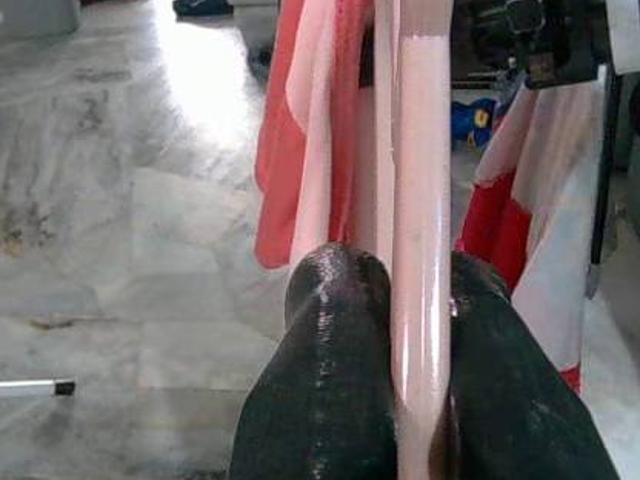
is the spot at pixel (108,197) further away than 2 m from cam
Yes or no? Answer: no
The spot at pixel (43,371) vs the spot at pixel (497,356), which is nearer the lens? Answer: the spot at pixel (497,356)
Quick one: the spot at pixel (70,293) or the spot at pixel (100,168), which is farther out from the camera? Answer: the spot at pixel (100,168)
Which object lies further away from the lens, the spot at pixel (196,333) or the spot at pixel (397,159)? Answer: the spot at pixel (196,333)
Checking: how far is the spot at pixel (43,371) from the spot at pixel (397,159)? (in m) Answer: 1.100 m
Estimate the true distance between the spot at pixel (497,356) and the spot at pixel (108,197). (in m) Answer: 1.421 m
